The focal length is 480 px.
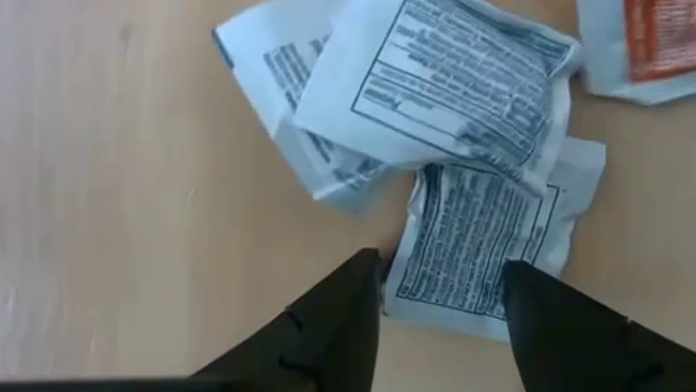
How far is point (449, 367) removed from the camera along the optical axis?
111 mm

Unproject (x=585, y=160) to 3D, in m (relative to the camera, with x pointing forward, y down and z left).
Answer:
(0.096, -0.008, -0.051)

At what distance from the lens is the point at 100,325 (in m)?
0.120

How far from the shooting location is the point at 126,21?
10.6 cm

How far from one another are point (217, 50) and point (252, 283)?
5.2cm

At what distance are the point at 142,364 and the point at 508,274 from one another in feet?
0.296

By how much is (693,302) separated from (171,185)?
122 mm

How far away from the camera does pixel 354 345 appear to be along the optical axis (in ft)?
0.272

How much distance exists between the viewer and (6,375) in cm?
12.6

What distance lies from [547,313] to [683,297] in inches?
1.86

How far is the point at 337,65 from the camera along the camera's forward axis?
0.086 metres

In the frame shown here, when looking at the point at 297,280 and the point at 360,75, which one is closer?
the point at 360,75

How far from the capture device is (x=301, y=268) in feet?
0.363

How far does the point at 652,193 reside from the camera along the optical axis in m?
0.097

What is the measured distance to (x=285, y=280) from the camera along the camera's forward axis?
11.2 centimetres

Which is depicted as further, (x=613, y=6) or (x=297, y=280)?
(x=297, y=280)

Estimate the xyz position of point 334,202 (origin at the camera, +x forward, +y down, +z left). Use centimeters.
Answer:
(10.2, 0.1, 0.3)

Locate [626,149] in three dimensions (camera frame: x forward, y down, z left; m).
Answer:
(0.096, -0.010, -0.060)

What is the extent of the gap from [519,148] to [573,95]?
0.019 m

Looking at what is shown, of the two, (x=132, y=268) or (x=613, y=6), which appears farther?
(x=132, y=268)

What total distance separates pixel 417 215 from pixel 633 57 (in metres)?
0.054
